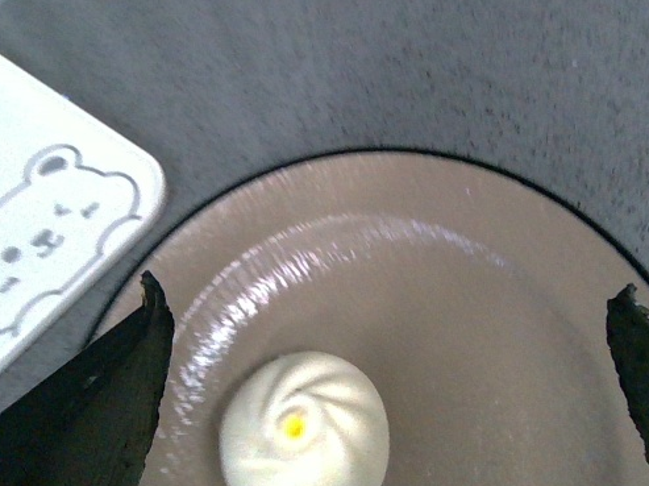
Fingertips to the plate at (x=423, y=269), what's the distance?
About 12.9 cm straight-line.
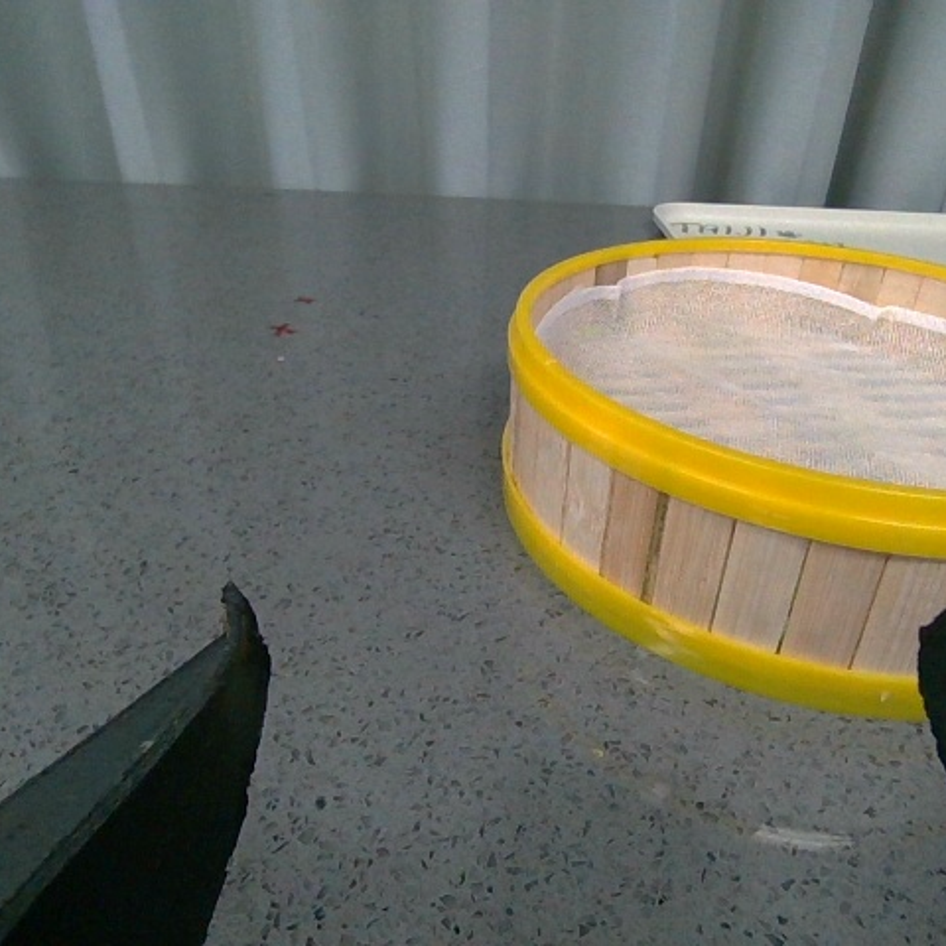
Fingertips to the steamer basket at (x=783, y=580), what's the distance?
About 10.7 cm straight-line.
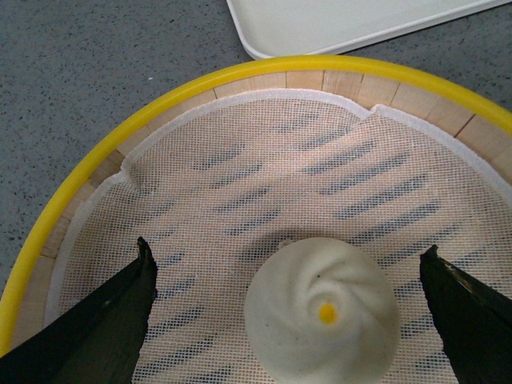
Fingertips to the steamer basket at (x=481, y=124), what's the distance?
About 10.2 cm straight-line.
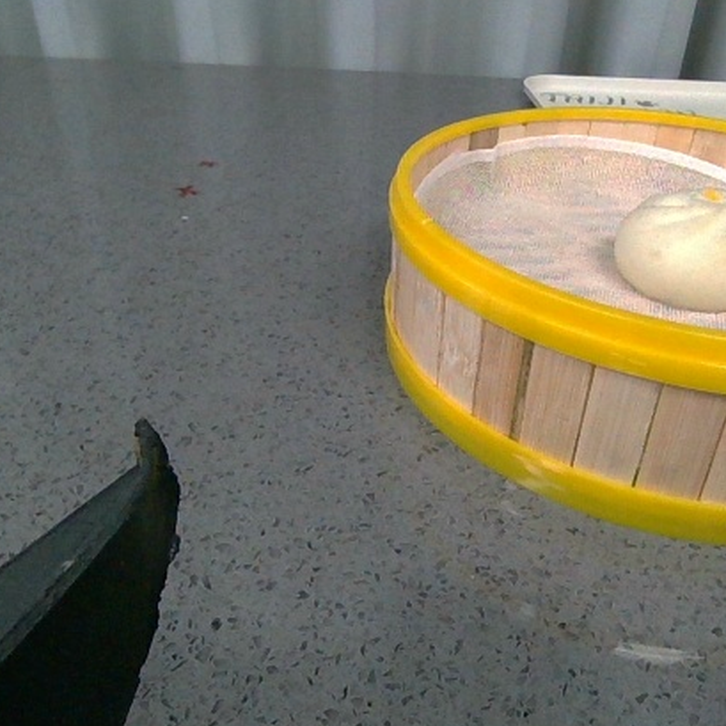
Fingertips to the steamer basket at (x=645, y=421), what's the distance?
About 10.4 cm straight-line.
